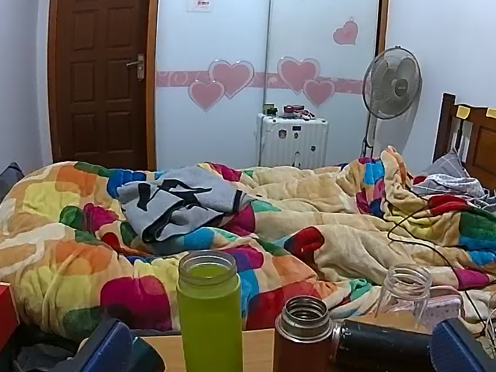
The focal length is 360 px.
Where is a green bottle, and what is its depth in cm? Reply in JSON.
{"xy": [208, 280], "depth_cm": 30.9}
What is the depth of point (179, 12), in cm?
189.1
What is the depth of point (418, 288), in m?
0.44
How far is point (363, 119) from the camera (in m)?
2.45
